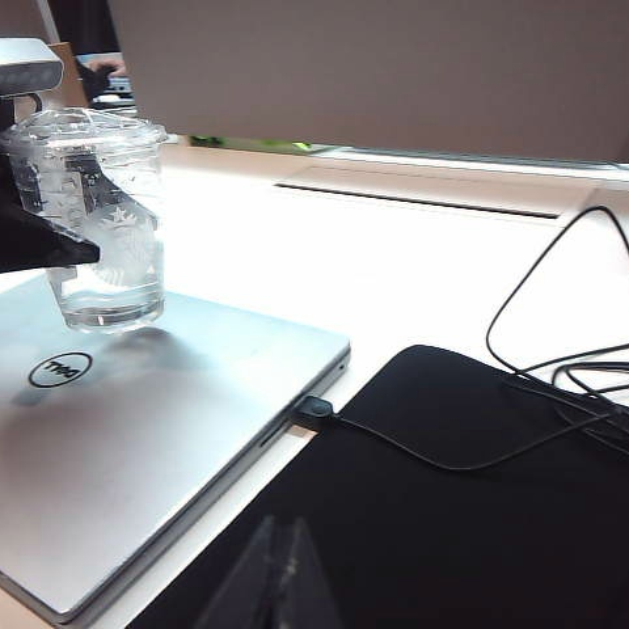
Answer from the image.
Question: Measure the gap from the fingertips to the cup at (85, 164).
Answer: 29.9 cm in a straight line.

